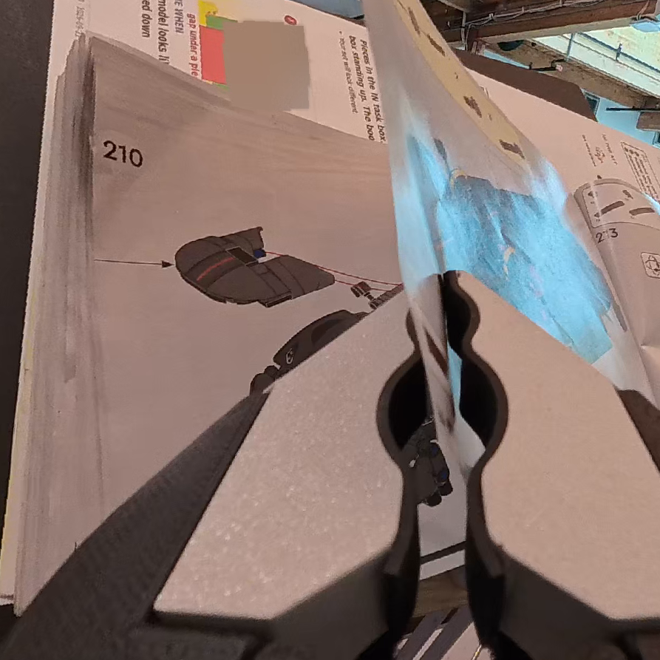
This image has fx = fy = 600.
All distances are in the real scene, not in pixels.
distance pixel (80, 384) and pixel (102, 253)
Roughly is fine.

5 cm.

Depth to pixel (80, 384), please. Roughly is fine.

20 cm.

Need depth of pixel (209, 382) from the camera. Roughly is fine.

21 cm.

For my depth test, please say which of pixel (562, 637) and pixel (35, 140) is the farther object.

Pixel (35, 140).

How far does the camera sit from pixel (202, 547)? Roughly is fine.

7 cm.

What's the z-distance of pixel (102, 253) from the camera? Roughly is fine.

22 cm.

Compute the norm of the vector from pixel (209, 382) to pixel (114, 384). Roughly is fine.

3 cm.

